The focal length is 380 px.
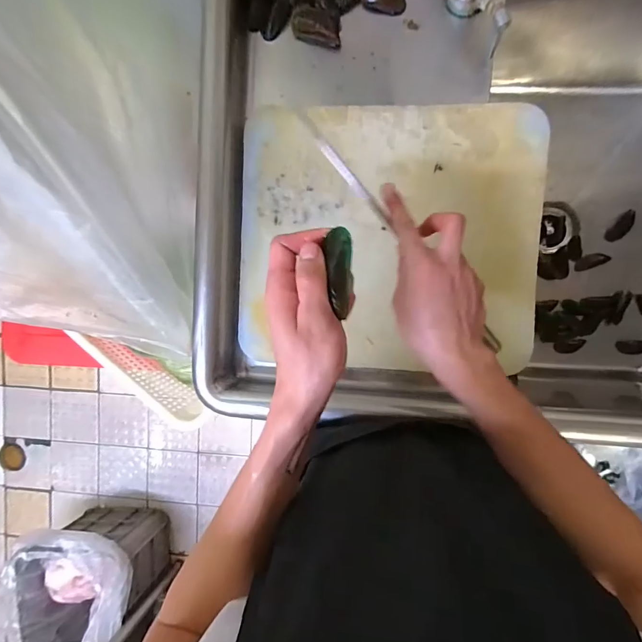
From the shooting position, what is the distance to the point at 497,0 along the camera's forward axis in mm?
439

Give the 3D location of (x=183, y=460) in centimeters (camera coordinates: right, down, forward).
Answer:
(-51.2, 52.6, 145.3)

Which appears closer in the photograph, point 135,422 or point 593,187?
point 593,187

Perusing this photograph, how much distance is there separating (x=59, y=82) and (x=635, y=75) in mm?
1035

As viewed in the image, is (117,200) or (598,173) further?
(598,173)

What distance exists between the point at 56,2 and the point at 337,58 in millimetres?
325

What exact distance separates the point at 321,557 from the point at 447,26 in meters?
0.639

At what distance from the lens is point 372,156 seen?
1.703 ft

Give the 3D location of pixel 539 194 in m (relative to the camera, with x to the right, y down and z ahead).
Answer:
(0.272, -0.156, 0.466)

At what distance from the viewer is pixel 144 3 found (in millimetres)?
469

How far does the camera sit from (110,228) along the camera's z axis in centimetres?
39.4

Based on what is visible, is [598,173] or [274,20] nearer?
[274,20]

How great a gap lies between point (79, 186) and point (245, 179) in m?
0.226

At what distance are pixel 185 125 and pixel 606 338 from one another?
2.903ft

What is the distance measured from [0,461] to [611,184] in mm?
2235

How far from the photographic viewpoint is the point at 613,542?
28.2 cm

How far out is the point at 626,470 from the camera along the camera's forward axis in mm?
985

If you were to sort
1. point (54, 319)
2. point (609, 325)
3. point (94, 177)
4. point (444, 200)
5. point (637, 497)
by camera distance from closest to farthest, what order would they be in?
point (94, 177) → point (54, 319) → point (444, 200) → point (609, 325) → point (637, 497)

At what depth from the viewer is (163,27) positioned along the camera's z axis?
50.1 centimetres

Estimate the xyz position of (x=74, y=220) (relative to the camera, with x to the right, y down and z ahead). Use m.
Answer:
(-0.222, -0.090, 0.365)

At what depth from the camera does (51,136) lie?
1.067 ft

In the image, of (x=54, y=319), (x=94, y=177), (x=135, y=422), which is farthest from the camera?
(x=135, y=422)

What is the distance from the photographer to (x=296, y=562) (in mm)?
251
